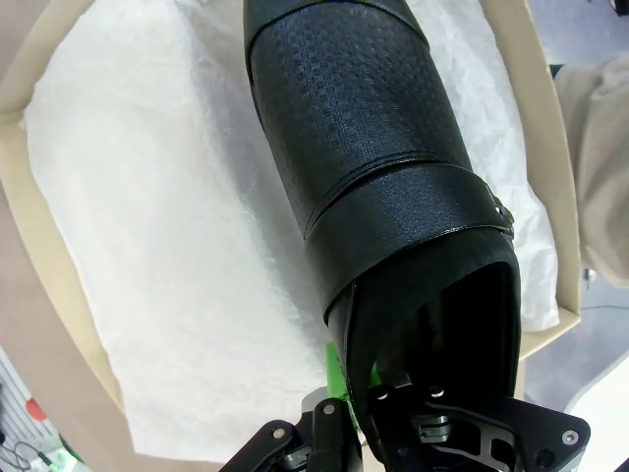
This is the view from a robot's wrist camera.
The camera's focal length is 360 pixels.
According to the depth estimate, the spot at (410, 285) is 8.8 cm from the camera.
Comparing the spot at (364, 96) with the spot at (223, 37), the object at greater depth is the spot at (223, 37).
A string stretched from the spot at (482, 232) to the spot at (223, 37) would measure 14.9 cm.
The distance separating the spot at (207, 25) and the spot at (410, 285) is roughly 15.4 cm.
